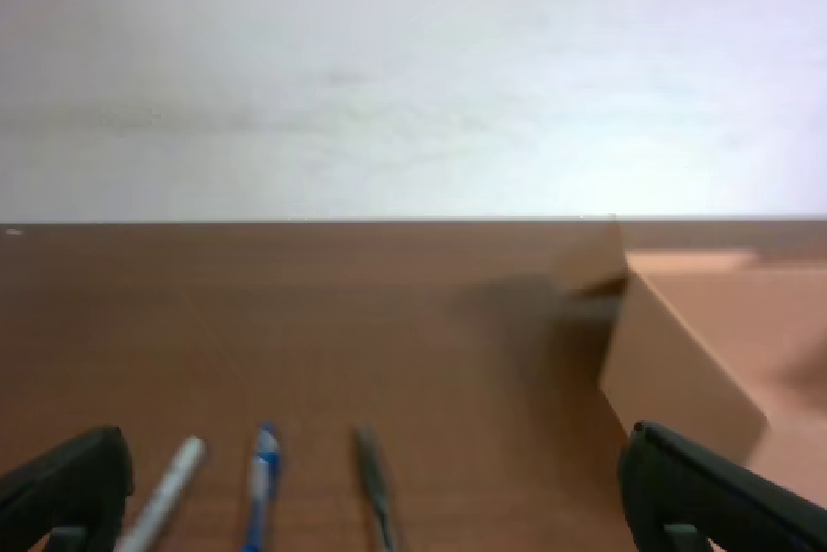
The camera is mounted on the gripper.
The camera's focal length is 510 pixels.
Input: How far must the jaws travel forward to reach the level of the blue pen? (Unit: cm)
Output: It's 15.3 centimeters.
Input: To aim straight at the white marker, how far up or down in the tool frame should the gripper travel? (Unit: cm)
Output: You need 17.6 centimeters down.
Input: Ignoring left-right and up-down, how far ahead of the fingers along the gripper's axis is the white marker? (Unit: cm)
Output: About 12.4 centimeters, forward only.
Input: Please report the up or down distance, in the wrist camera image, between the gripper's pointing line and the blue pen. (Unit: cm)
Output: 16.7 centimeters down in the wrist view.
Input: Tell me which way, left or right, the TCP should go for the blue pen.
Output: left
